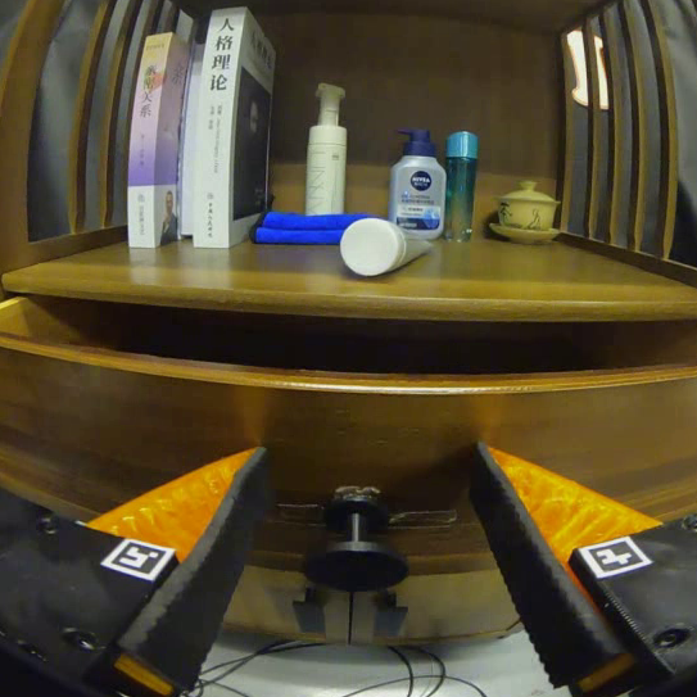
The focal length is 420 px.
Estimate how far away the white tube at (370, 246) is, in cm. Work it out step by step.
Actual size: about 4.3 cm
Opposite edges: (343, 234), (406, 262)
Apparent size = sqrt((406 - 343)^2 + (262 - 234)^2) = 69 px
Distance from the camera = focal length * actual size / apparent size = 420 * 4.3 / 69 = 26.2 cm
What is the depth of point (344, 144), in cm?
43.7
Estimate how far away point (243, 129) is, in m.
0.360
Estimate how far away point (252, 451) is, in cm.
13.5
